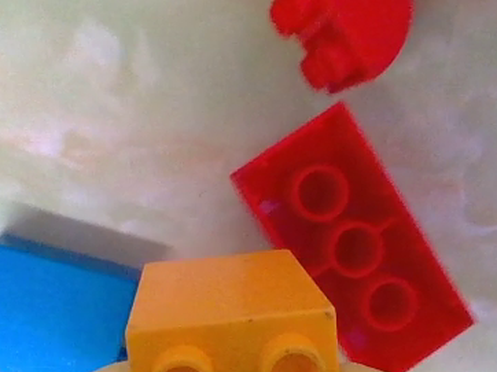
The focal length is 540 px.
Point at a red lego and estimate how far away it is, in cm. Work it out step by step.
Position in the image: (326, 202)
Endpoints: (286, 139), (427, 355)
Apparent size = sqrt((427 - 286)^2 + (355 - 139)^2) = 258 px
True size ≈ 6.3 cm
Distance from the camera = focal length * true size / apparent size = 540 * 6.3 / 258 = 13.2 cm
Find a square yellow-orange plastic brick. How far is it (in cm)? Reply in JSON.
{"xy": [231, 335], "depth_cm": 7.9}
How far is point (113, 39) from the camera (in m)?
0.140
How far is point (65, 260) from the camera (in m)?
0.131
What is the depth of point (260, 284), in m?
0.095
